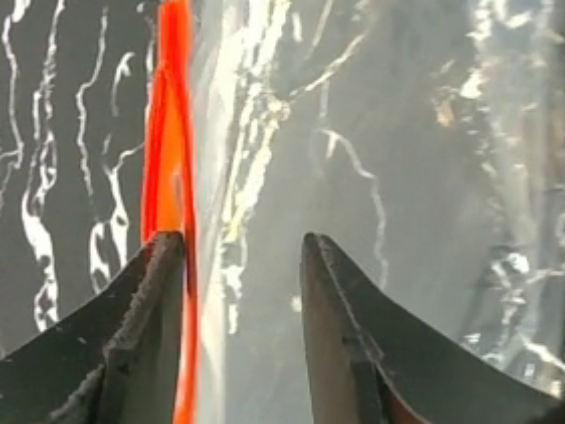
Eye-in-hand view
Taking depth into account, the spot at x=505, y=121 and the bag at x=403, y=143 are 3.3 centimeters apart.
From the camera's viewpoint, the farther of the bag at x=403, y=143 and the spot at x=103, y=274 is the spot at x=103, y=274.
The distance from the camera to the spot at x=517, y=224 is 22.8 centimeters.
Between the spot at x=79, y=131 and the spot at x=505, y=121, the one lying at greater depth is the spot at x=79, y=131.
The straight-line distance between the spot at x=87, y=19 and the spot at x=79, y=131 is 5.0 centimeters.
